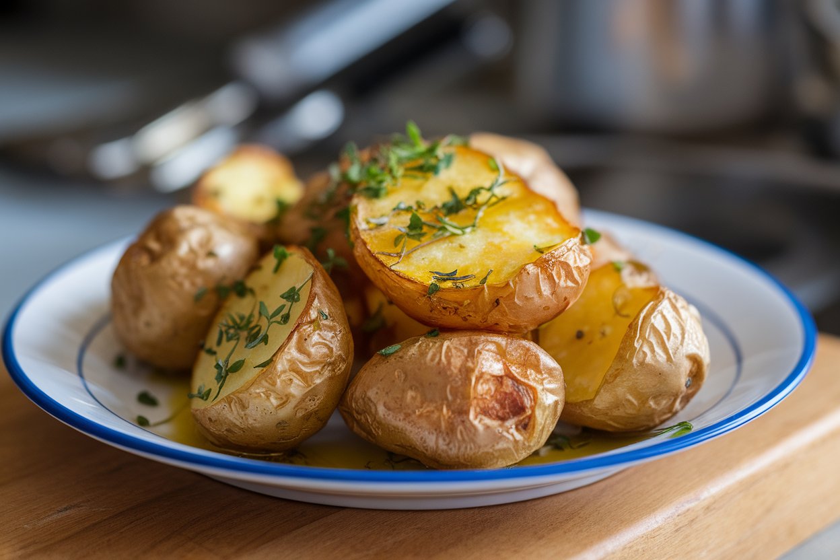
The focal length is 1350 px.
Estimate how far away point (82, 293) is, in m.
0.431
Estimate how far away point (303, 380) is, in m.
0.331
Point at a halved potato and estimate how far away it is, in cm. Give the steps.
Pixel: (468, 246)
Endpoints: (352, 211), (585, 281)
Size in the image = √((585 - 352)² + (281 - 211)²) = 243 px
True size ≈ 6.2 cm
Depth = focal length × true size / size in the image = 1350 × 6.2 / 243 = 34.4 cm
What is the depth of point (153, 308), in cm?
38.6
